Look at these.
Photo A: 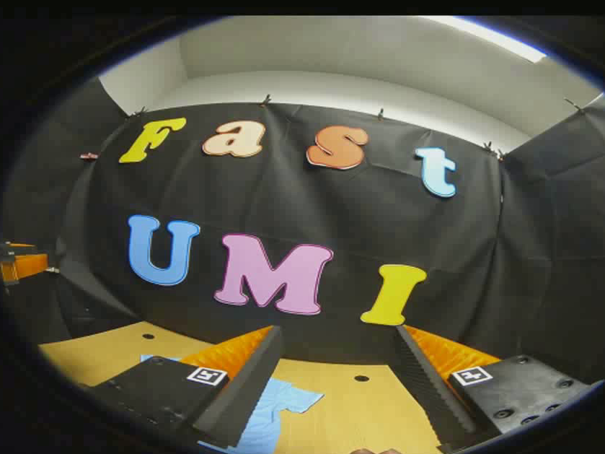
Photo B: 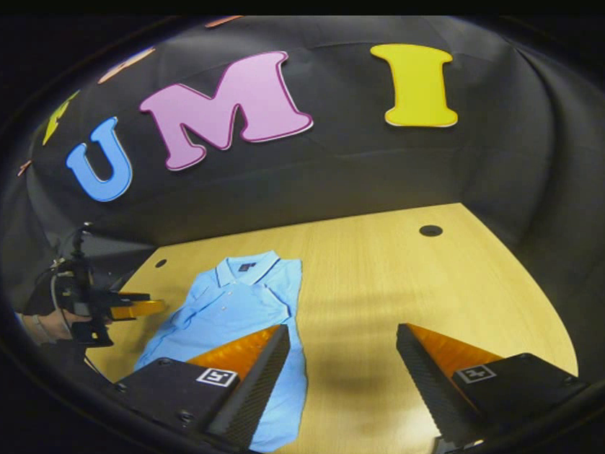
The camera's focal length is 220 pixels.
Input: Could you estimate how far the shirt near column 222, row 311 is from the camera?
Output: Approximately 393 millimetres
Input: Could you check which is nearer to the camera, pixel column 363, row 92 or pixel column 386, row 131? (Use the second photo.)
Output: Pixel column 363, row 92
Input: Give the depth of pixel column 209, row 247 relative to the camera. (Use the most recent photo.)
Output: Approximately 655 millimetres
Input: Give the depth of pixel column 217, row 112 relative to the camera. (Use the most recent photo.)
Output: Approximately 371 millimetres
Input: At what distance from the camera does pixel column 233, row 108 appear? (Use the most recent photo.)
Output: Approximately 368 millimetres
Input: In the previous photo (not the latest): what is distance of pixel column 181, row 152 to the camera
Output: Approximately 691 millimetres
